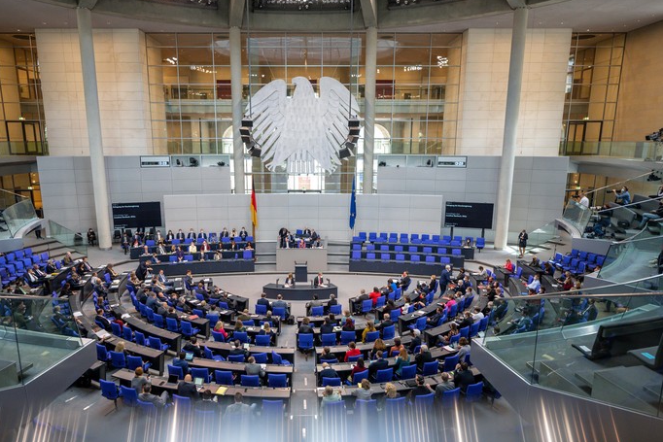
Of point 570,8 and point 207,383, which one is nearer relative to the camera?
point 207,383

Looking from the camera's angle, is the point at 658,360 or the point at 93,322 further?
the point at 93,322

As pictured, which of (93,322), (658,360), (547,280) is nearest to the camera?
(658,360)

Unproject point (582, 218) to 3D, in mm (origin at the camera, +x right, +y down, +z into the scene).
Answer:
(8790, -76, 15845)

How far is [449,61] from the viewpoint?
2443 cm

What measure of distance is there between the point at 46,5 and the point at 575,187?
93.5ft

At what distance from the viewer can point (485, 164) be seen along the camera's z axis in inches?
881

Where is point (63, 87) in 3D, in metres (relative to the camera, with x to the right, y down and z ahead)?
(-13.62, -6.74, 21.95)

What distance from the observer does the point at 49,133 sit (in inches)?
881

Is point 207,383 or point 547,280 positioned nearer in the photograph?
point 207,383

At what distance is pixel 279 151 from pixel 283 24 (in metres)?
8.74

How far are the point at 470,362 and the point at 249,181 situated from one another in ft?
56.8

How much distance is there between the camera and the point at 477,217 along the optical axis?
22.0m

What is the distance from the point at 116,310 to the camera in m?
12.0

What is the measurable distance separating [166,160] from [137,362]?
14712 millimetres

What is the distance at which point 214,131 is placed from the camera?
23.7m

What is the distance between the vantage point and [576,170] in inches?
932

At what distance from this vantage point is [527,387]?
6096 millimetres

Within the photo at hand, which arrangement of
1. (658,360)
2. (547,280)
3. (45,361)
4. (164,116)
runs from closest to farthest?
(658,360)
(45,361)
(547,280)
(164,116)

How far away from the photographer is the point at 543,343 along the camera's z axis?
6105mm

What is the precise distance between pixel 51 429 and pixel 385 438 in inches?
227

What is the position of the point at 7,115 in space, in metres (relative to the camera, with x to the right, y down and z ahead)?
(-18.45, -6.01, 24.36)

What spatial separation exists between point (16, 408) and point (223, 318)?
7229mm
